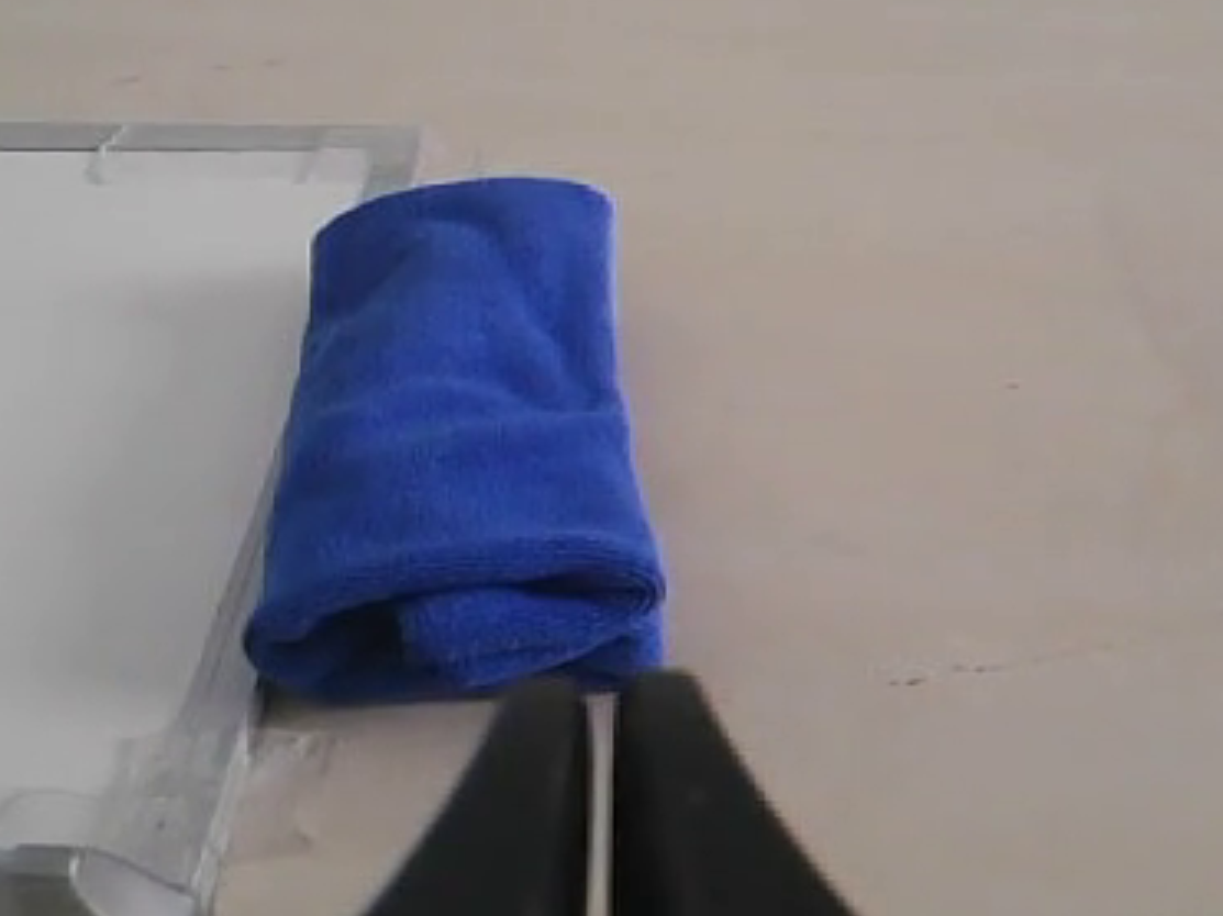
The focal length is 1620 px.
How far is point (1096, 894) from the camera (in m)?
0.304
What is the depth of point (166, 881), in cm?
30.0
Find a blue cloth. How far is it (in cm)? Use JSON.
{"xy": [459, 551], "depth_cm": 32.8}
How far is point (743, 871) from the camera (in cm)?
8.8
